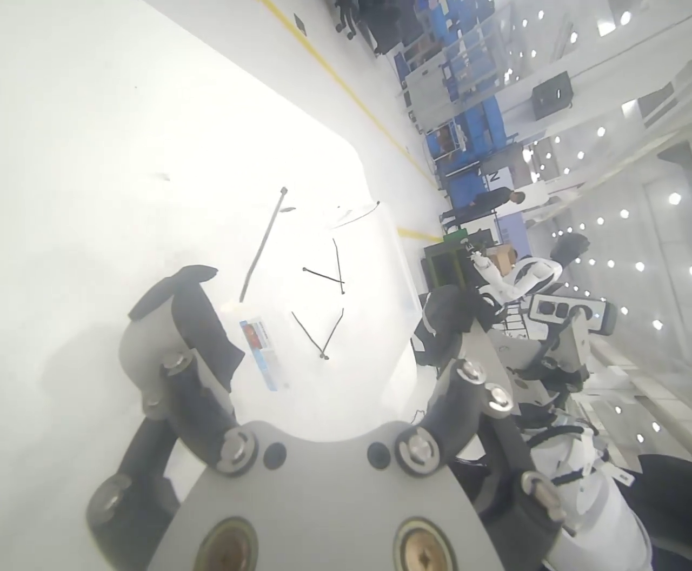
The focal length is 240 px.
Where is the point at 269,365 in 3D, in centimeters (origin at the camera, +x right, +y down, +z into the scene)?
(-4.8, 6.2, 18.3)

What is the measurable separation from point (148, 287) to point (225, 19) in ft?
6.034

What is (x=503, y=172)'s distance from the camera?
5.825m

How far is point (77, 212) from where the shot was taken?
0.167 meters

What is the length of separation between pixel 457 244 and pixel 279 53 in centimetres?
250.4

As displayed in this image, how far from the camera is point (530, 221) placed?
6138 mm

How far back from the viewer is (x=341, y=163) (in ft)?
1.714

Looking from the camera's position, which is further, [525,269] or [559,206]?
[559,206]

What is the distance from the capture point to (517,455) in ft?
0.226

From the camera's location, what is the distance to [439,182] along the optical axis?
5793mm

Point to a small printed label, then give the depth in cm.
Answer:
(258, 346), 18.4 cm

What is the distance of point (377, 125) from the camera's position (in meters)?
2.967

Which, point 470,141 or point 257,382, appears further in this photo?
point 470,141

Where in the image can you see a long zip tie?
[263, 244]

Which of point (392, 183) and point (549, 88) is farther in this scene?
point (549, 88)

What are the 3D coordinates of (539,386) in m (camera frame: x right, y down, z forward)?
(0.187, 0.093, 0.218)

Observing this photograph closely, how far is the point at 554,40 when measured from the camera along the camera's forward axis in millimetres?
4899

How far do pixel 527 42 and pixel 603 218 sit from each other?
4082 mm

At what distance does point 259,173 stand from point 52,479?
1.046 ft
